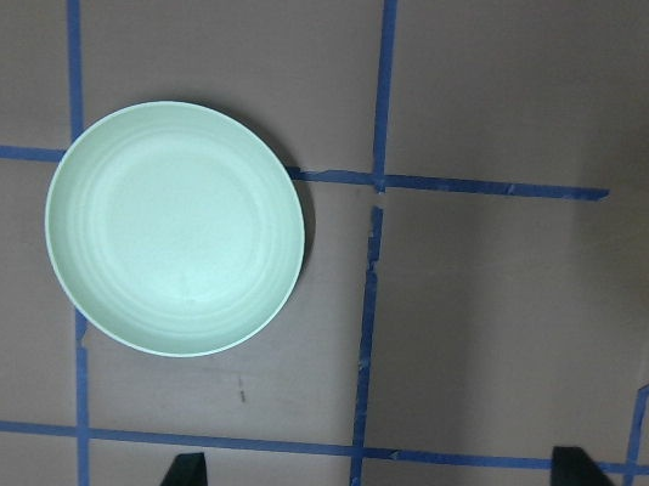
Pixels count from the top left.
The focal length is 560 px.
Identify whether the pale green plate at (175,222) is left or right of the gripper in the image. Left
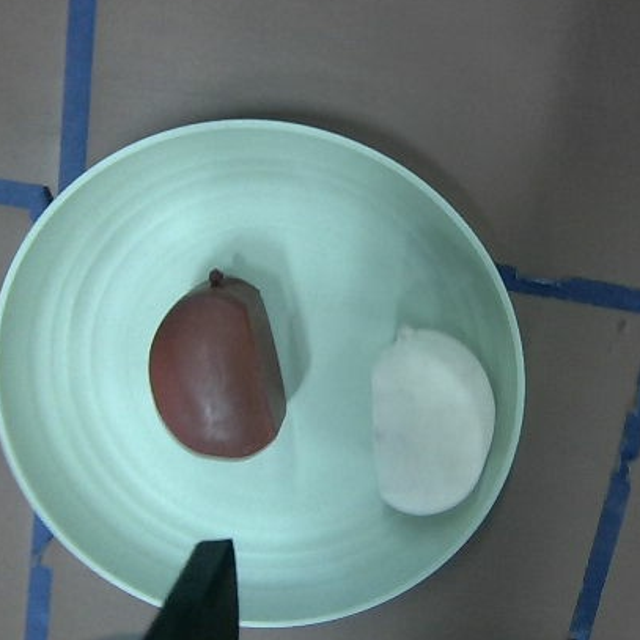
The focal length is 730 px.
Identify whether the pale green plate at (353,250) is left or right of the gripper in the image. Left
